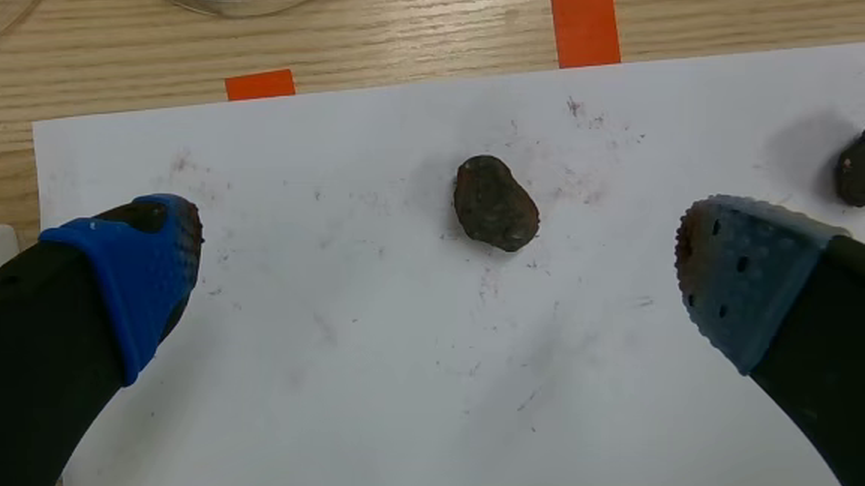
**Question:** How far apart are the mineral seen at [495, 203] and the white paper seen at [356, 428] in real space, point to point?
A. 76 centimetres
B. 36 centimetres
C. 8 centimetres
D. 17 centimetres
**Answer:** C. 8 centimetres

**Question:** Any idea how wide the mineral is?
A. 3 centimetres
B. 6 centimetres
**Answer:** A. 3 centimetres

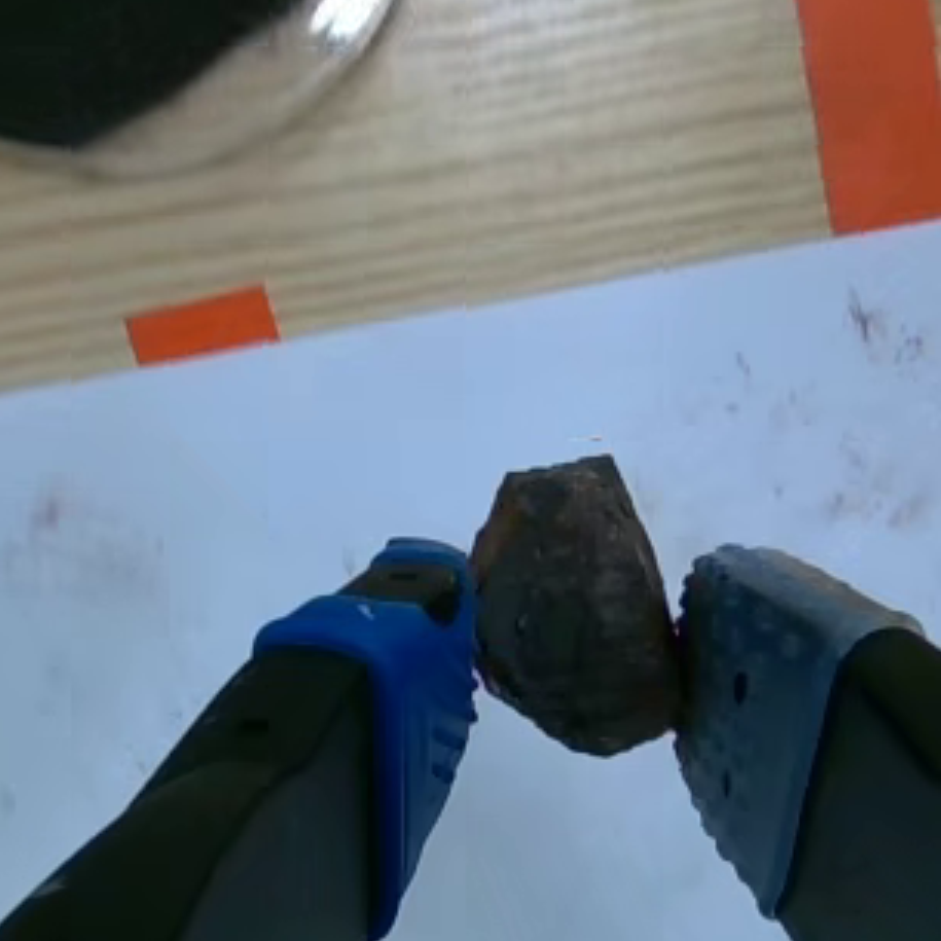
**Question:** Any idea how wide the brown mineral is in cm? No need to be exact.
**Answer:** 2 centimetres

